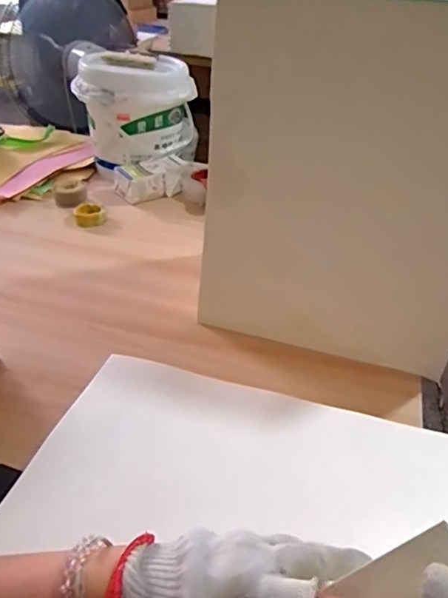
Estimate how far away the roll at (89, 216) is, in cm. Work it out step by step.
Endpoints: (72, 214), (106, 214)
Physical size ≈ 7.0 cm
Size in the image = 106 - 72 = 34 px
Focal length ≈ 510 px
Depth = focal length · physical size / size in the image = 510 · 7.0 / 34 = 105.0 cm
